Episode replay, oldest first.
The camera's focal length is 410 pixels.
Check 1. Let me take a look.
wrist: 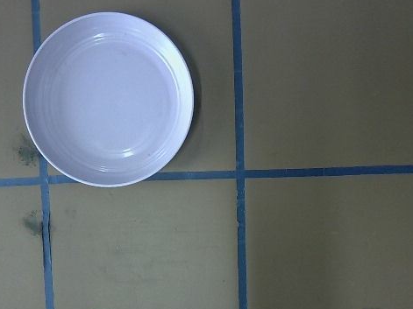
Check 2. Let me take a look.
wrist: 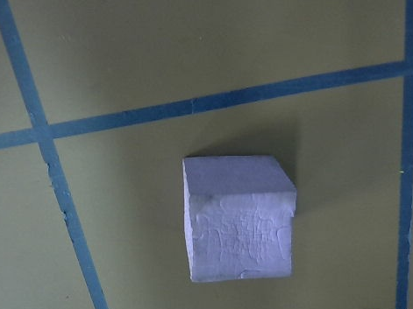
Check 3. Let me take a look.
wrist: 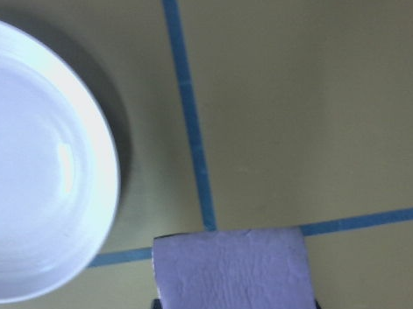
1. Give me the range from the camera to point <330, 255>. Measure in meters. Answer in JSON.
{"answer_m": 0.315}
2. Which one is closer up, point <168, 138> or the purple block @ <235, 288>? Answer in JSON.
{"answer": "purple block @ <235, 288>"}
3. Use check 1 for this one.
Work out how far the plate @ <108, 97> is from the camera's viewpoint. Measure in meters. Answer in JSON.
{"answer_m": 0.488}
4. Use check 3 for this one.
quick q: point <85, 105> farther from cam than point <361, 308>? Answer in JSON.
{"answer": false}
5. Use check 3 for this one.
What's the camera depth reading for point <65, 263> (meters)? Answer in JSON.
{"answer_m": 0.300}
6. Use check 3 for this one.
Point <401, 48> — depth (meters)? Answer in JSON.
{"answer_m": 0.281}
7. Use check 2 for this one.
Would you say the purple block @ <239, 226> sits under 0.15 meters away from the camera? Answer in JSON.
{"answer": false}
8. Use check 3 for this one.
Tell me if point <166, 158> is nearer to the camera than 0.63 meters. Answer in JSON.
{"answer": true}
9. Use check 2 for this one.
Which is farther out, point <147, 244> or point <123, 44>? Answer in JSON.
{"answer": "point <147, 244>"}
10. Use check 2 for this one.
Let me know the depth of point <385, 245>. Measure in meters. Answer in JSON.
{"answer_m": 0.310}
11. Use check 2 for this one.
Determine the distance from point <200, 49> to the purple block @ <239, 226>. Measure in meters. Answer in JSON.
{"answer_m": 0.110}
